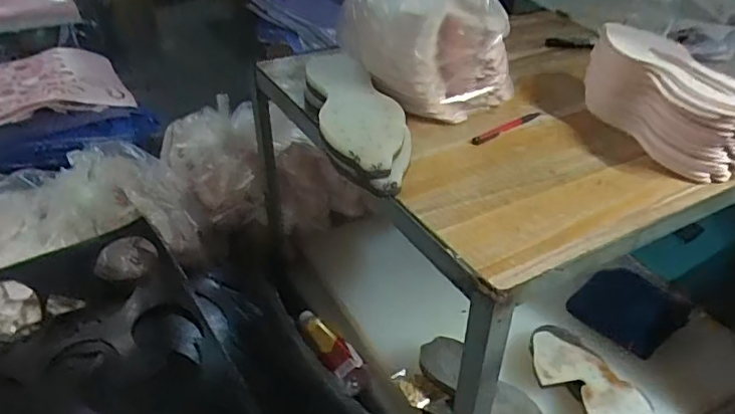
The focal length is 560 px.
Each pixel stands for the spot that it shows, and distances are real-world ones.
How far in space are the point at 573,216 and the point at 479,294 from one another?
164 millimetres

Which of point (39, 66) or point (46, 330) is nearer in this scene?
point (46, 330)

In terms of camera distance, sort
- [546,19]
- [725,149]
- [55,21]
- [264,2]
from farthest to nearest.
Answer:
1. [55,21]
2. [264,2]
3. [546,19]
4. [725,149]

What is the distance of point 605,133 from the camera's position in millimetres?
725

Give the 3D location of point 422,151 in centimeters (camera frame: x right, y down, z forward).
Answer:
(6.8, -6.9, 69.9)

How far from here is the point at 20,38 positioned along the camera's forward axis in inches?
74.56

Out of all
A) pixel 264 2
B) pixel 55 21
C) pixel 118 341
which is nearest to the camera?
pixel 118 341

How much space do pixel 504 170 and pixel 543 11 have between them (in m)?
0.55

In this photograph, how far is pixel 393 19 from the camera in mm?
698

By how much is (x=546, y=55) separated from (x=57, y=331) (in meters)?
0.88

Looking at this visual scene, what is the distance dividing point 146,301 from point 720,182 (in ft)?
2.54

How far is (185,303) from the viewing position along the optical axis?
0.85 m

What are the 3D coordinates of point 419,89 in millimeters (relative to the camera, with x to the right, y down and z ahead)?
(65, -147, 708)

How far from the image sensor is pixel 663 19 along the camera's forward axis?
1.00 meters

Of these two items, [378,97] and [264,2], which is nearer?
[378,97]

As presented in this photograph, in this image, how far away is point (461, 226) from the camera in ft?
1.89

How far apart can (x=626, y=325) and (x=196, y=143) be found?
92.1 centimetres

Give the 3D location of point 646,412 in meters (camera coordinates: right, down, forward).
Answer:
(0.406, 0.299, 0.820)

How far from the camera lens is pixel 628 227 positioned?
0.59 m

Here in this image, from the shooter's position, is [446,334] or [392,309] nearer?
[446,334]

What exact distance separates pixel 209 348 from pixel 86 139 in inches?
38.83

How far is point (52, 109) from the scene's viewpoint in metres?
1.58

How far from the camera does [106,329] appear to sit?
81.3cm
